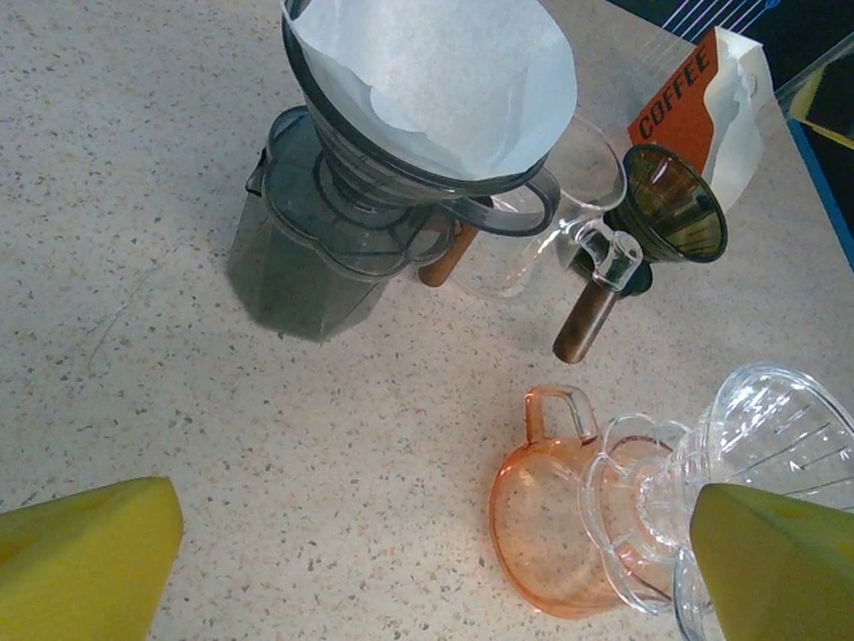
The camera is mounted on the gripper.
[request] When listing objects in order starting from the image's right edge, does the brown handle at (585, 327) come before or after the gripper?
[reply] before
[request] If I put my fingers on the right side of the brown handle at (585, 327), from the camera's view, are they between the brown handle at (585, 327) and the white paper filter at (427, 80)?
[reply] no
